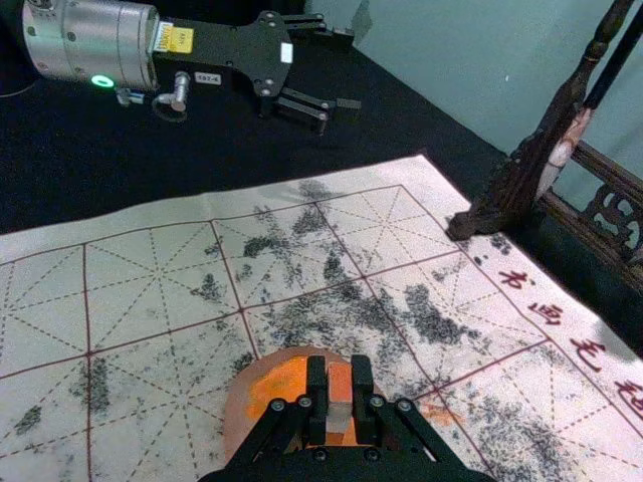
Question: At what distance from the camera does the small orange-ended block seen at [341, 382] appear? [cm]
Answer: The camera is 15.4 centimetres from the small orange-ended block seen at [341, 382].

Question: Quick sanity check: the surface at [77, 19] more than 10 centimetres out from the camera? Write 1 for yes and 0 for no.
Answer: 1

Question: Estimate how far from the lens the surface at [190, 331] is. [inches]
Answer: Maybe 10.4 inches.

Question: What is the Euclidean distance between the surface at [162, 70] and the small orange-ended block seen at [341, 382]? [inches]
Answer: Straight line: 9.6 inches.

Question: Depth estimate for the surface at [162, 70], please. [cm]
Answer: Estimated at 27.6 centimetres.

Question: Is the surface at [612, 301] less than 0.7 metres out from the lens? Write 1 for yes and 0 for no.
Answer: 1

